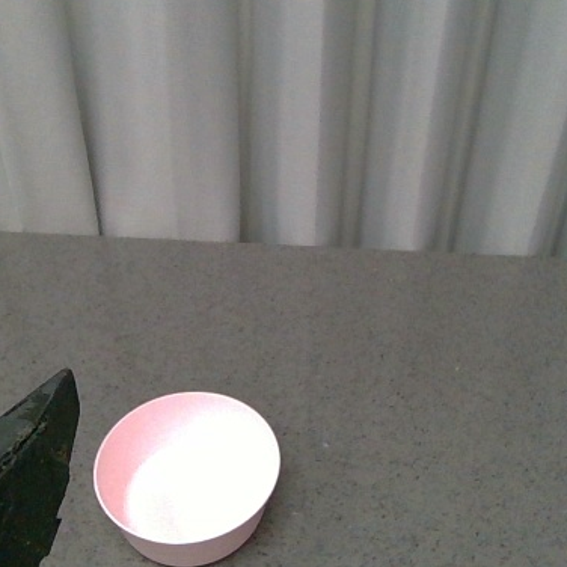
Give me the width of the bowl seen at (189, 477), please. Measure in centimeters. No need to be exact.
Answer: 12 cm
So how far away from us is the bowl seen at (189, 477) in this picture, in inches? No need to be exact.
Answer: 17 in
